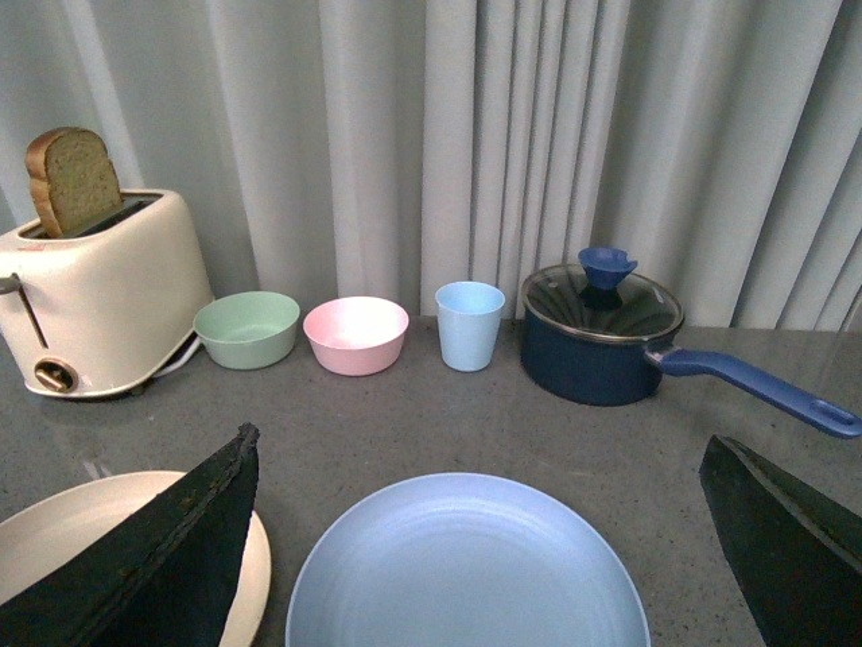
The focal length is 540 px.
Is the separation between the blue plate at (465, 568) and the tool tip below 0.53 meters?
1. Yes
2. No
1. Yes
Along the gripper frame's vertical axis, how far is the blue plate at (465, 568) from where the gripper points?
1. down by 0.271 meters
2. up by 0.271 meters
1. down by 0.271 meters
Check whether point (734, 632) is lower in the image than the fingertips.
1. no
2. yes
2. yes
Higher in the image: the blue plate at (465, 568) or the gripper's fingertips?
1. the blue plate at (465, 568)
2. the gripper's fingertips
2. the gripper's fingertips
